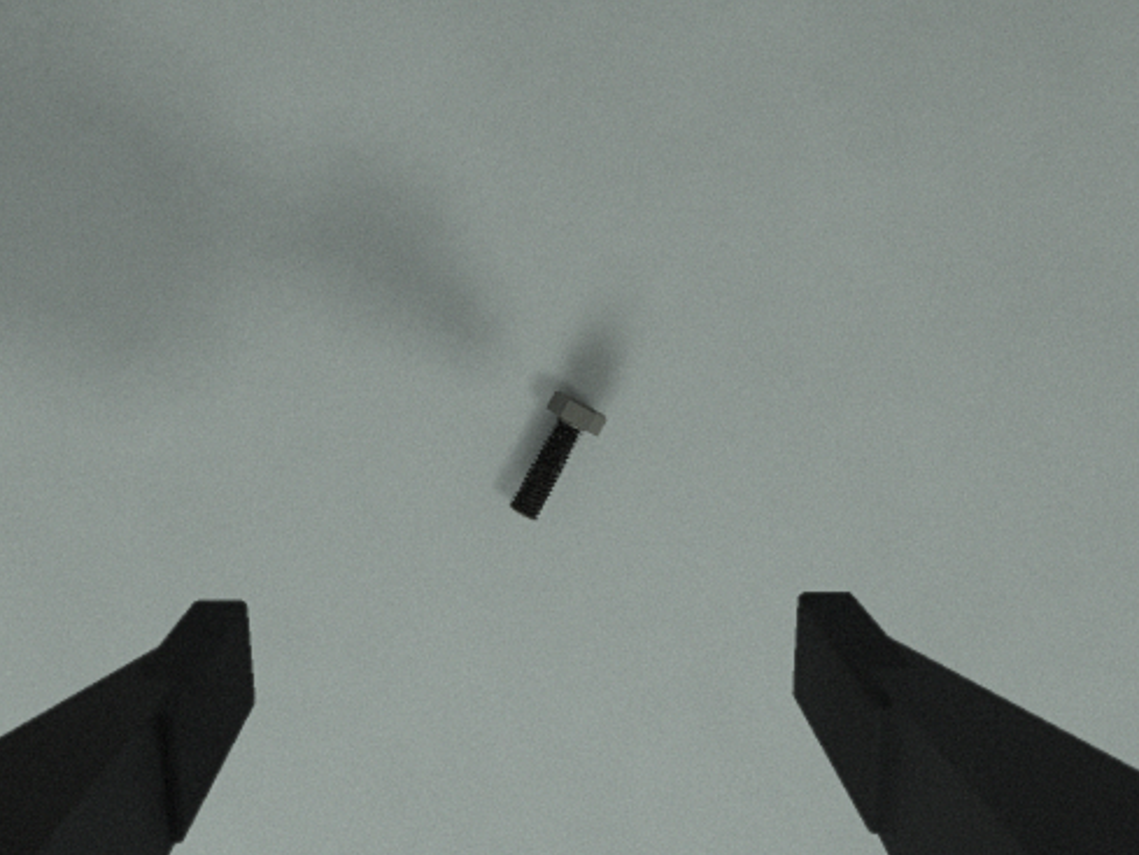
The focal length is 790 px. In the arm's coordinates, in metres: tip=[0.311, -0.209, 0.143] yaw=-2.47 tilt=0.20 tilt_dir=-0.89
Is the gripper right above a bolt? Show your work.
Bolt: at (555, 453)
Going straight down, the gripper lands at: (522, 519)
Gap right in the image ≈ 0.009 m
Gap up in the image ≈ 0.017 m
Image right, in the arm's axes = (cos(yaw), sin(yaw)) = (cos(-2.47), sin(-2.47)) = (-0.783, -0.622)
Image up, in the arm's axes = (-sin(yaw), cos(yaw)) = (0.622, -0.783)
Move = gap right × image right + gap up × image up = 0.009 × (-0.783, -0.622) + 0.017 × (0.622, -0.783) = (0.004, -0.019) m
Goal = tip + move = (0.311, -0.209) + (0.004, -0.019) = (0.315, -0.228) m
Distance to move = √(0.004² + (-0.019)²) = 0.019 m
Lined up (within 0.02 m)? 0.019 < 0.02, so yes
